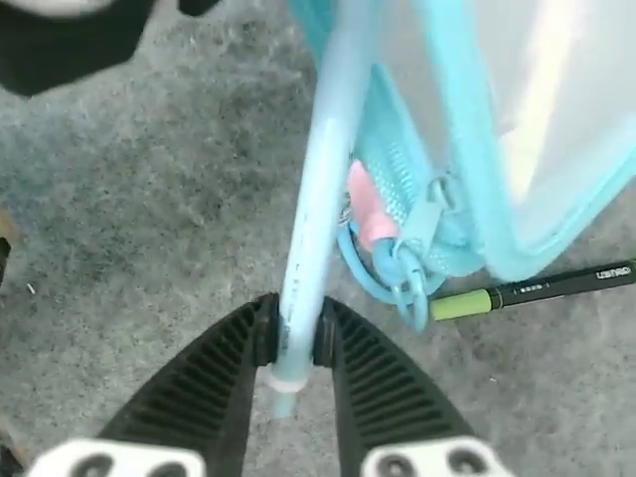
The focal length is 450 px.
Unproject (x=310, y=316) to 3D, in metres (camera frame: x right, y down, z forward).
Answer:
(-0.005, 0.021, 0.122)

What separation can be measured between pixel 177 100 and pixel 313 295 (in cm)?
11.4

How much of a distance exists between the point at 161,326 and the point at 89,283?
0.035m

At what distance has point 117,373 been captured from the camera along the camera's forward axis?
0.196 m

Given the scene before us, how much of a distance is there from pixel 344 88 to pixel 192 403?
0.250ft

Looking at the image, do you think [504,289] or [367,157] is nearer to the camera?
[367,157]

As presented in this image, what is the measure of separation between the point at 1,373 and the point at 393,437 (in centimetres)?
18.8

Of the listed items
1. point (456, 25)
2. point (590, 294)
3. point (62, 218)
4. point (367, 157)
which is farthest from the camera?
point (590, 294)

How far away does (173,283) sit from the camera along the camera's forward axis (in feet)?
0.635

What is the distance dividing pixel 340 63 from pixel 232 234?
107mm

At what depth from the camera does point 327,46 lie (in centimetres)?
10.4

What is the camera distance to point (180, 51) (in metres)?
0.184

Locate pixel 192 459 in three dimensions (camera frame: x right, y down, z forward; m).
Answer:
(-0.022, 0.036, 0.073)

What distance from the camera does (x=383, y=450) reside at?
3.09 inches

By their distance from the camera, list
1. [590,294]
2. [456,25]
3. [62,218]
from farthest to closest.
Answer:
[590,294] > [62,218] > [456,25]

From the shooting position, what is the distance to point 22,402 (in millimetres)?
194

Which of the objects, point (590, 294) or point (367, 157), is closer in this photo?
point (367, 157)

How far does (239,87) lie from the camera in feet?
0.615

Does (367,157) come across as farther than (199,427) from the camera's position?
Yes

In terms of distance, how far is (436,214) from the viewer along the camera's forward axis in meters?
0.105

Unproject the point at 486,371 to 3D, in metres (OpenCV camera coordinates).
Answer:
(0.075, 0.062, 0.211)

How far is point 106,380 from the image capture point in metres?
0.196

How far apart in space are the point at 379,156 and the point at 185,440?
7.6 centimetres
